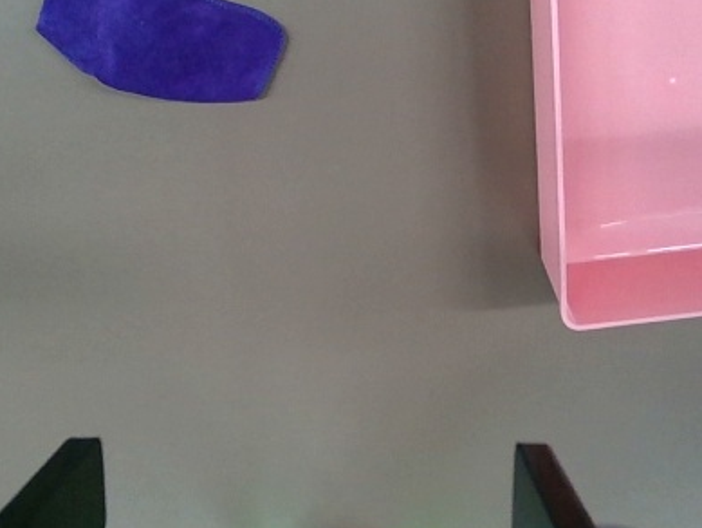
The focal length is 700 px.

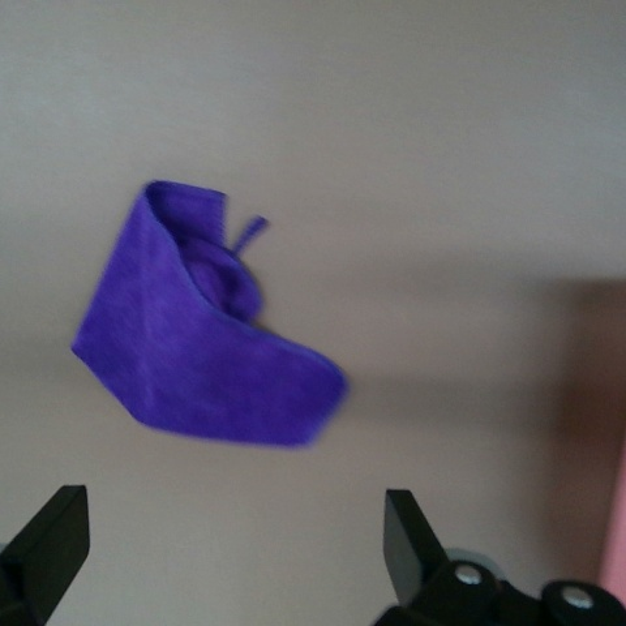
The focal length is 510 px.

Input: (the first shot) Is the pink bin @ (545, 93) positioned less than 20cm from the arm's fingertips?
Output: no
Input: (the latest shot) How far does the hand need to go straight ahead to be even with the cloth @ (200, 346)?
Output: 15.4cm
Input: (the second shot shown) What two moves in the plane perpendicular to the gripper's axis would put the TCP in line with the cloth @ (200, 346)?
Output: left: 3.4cm, then up: 2.3cm
